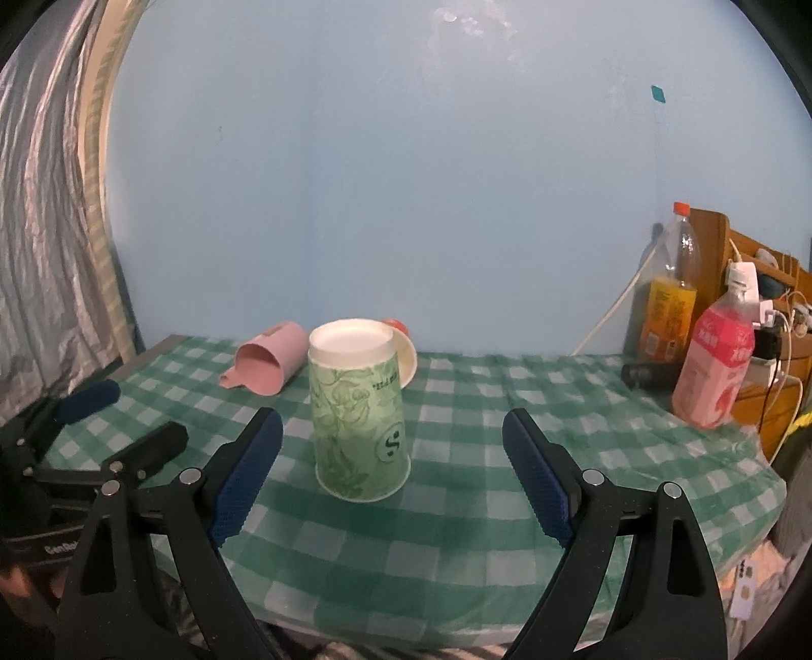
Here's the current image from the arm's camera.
Would the green-patterned paper cup be too wide to fit between fingers spread 0.1 m apart?
(A) Yes (B) No
(B)
left or right: which way should the mug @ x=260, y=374 move to be centred horizontally in the shot?
(A) left (B) right
(B)
If the gripper picked up the green-patterned paper cup, would it bring it closer to the camera or farther from the camera to place it at the mug?
(A) closer (B) farther
(B)
